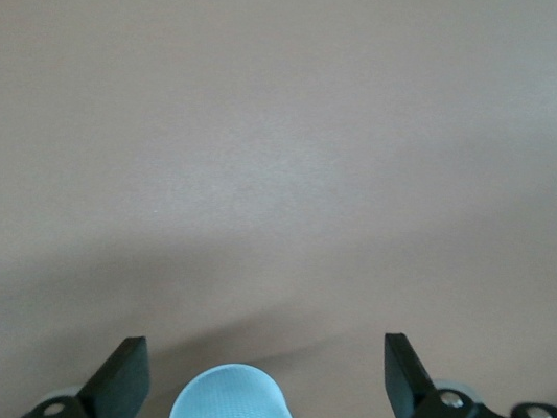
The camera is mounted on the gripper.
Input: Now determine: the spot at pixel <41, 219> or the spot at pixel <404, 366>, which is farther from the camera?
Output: the spot at pixel <41, 219>
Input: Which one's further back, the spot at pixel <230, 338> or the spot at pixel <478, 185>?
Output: the spot at pixel <478, 185>
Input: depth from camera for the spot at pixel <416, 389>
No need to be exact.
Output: 11 centimetres
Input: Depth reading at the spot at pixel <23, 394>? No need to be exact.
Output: 26 centimetres
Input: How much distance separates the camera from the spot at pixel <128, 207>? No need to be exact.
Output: 28 centimetres
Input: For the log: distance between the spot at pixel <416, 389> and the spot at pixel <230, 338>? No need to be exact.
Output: 19 centimetres
